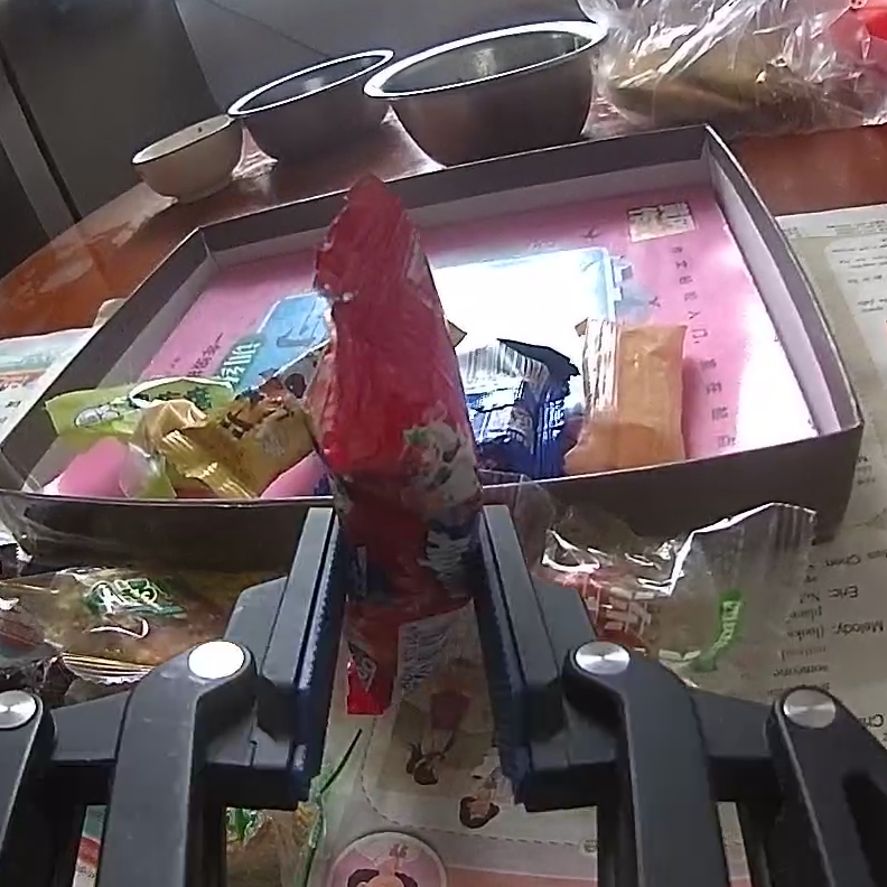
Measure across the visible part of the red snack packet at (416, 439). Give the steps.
Real size ≈ 2.2 cm
Edge pixels: (320, 452), (470, 432)
Apparent size = sqrt((470 - 320)^2 + (452 - 432)^2) = 151 px
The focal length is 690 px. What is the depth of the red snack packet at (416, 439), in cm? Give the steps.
Distance from the camera = focal length * real size / apparent size = 690 * 2.2 / 151 = 10.1 cm
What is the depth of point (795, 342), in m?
0.195
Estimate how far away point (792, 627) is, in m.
0.141
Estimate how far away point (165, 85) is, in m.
1.274
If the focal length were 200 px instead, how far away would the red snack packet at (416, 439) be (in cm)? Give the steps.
Distance from the camera = focal length * real size / apparent size = 200 * 2.2 / 151 = 2.9 cm
